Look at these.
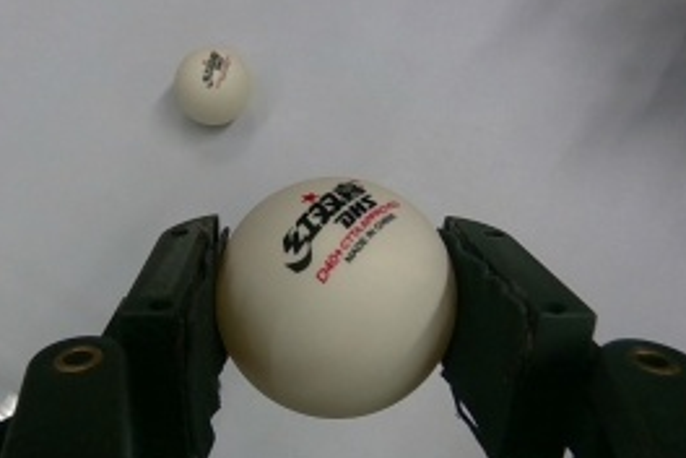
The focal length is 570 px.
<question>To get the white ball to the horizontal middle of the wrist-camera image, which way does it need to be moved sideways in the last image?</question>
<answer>right</answer>
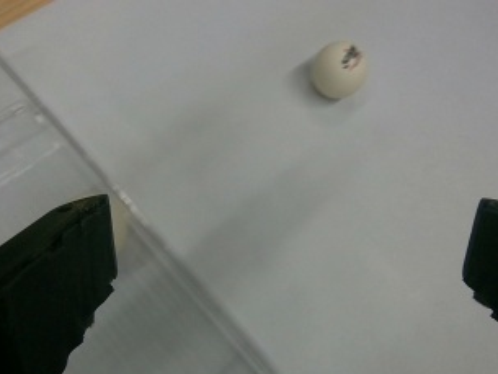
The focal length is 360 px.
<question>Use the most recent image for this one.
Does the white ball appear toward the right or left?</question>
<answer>right</answer>
